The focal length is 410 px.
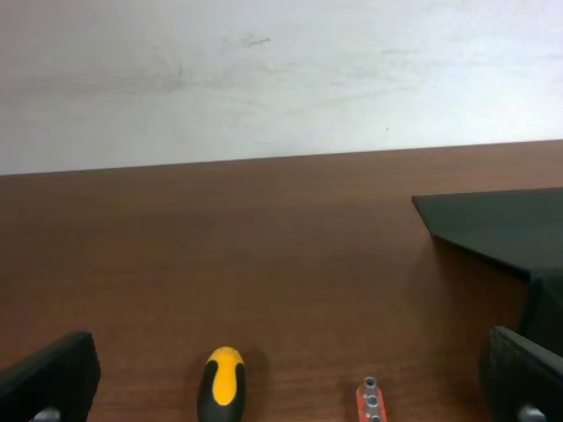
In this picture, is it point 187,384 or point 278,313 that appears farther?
point 278,313

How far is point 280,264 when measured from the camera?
0.396 meters

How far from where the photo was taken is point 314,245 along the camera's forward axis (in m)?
0.419

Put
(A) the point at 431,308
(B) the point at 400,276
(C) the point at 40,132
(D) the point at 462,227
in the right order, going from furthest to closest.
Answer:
1. (C) the point at 40,132
2. (D) the point at 462,227
3. (B) the point at 400,276
4. (A) the point at 431,308

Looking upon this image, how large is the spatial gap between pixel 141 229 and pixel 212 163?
0.183m

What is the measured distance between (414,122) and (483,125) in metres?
0.109

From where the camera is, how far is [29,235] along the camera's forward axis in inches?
18.50

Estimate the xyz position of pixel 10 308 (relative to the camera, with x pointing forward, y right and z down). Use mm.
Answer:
(366, -242, 87)

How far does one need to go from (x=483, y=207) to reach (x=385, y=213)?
0.114m

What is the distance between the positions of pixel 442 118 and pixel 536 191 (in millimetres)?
173

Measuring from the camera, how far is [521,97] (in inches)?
22.85

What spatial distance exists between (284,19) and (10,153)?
1.468 ft

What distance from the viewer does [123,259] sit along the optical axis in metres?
0.420

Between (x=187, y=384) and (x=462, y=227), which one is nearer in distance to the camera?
(x=187, y=384)

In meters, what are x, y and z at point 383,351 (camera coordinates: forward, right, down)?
(0.300, 0.076, 0.105)

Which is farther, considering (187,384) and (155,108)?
(155,108)

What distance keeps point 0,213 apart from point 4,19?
0.249 meters

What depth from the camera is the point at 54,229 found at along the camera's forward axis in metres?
0.478

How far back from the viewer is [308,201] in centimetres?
50.0

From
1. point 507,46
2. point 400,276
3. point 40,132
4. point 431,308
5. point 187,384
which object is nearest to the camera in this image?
point 187,384

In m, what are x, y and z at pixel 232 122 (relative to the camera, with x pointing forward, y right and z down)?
(0.592, -0.071, -0.129)

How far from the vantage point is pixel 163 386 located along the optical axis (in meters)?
0.286

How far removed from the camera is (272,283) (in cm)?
37.5
